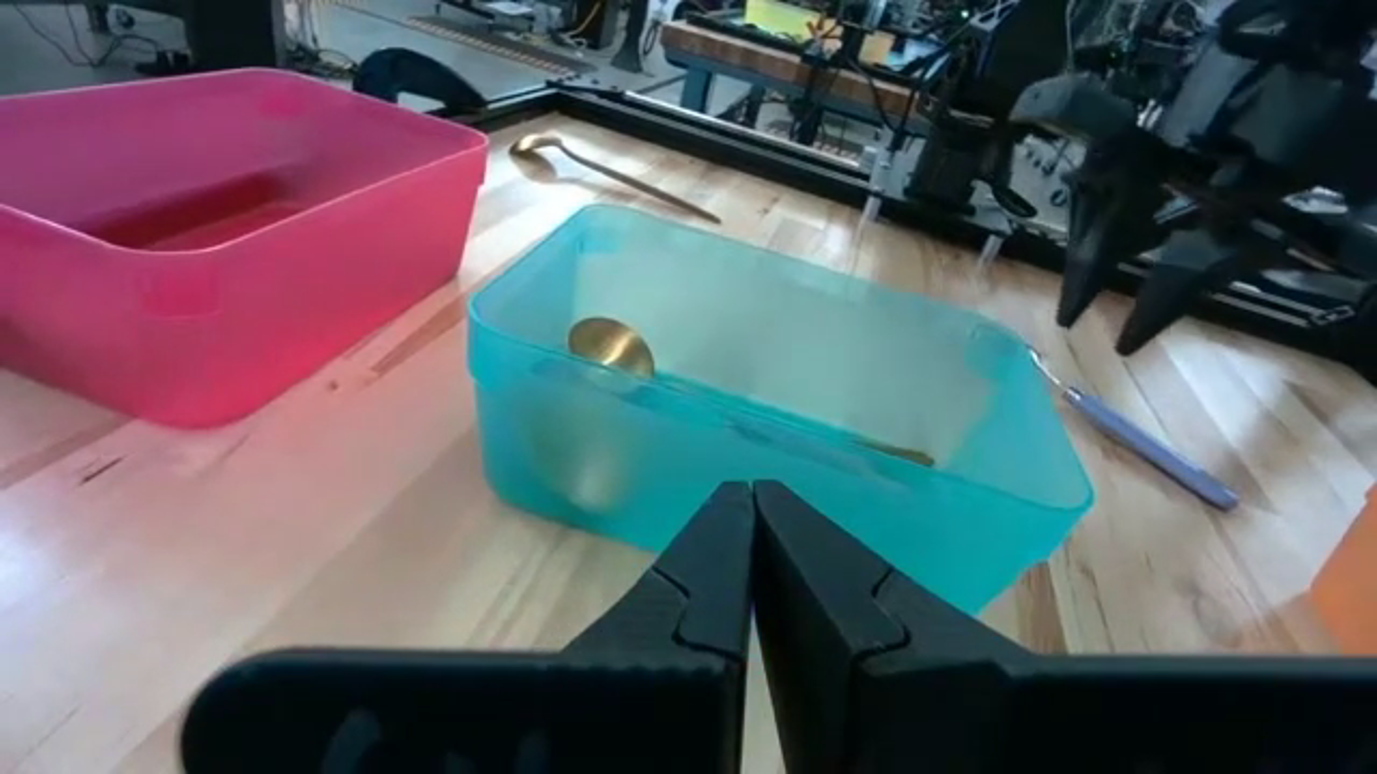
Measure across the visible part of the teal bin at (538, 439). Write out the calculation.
Actual size ~ 17.4 cm
Opposite edges: (468, 326), (1086, 513)
Size in pixels = sqrt((1086 - 468)**2 + (513 - 326)**2) = 646 px
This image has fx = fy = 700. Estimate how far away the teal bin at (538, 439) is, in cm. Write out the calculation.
Depth = focal length * actual size / size in pixels = 700 * 17.4 / 646 = 18.9 cm
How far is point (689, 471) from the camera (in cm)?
20.2
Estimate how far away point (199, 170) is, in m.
0.324
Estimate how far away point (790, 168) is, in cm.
63.5
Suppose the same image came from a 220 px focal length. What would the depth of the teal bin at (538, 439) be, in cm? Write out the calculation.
Depth = focal length * actual size / size in pixels = 220 * 17.4 / 646 = 5.9 cm
